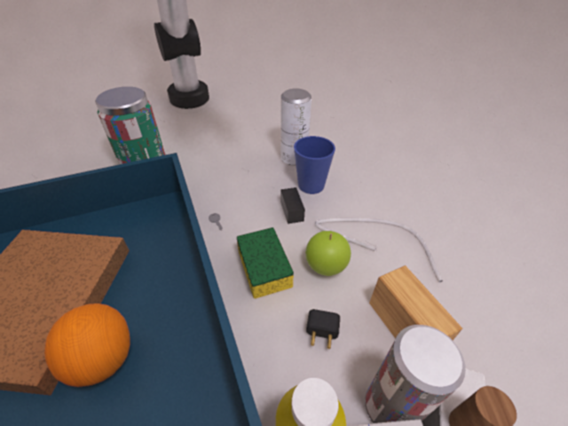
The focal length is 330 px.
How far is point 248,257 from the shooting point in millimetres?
441

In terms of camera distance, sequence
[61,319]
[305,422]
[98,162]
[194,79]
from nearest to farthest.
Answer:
[305,422] < [61,319] < [98,162] < [194,79]

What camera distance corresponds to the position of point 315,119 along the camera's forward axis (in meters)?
0.773

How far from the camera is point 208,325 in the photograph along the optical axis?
40.7 cm

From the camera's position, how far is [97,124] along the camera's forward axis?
0.749 meters

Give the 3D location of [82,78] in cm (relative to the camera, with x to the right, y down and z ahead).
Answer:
(-55.9, -37.4, 92.4)

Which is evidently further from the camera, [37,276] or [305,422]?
[37,276]

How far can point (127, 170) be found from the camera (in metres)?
0.522

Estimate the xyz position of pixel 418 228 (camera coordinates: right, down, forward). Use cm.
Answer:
(21.4, 2.5, 52.9)

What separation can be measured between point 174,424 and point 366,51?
3.693 feet

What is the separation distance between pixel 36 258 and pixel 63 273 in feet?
0.171

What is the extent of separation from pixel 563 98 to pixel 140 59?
119.1 cm

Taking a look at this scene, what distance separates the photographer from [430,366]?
247 mm

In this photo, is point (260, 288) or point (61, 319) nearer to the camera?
point (61, 319)

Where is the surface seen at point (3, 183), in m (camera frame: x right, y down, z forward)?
(-0.507, -0.054, 0.601)

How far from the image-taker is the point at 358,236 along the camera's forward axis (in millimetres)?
516

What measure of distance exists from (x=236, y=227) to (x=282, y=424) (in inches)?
12.81

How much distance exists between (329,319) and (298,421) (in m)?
0.184

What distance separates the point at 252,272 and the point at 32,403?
0.869ft

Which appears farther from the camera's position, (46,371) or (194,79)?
(194,79)

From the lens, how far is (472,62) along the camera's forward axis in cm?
103.1

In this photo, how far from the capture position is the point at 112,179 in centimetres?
52.2

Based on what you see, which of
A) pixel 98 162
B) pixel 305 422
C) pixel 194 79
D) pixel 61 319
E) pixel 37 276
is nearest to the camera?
pixel 305 422
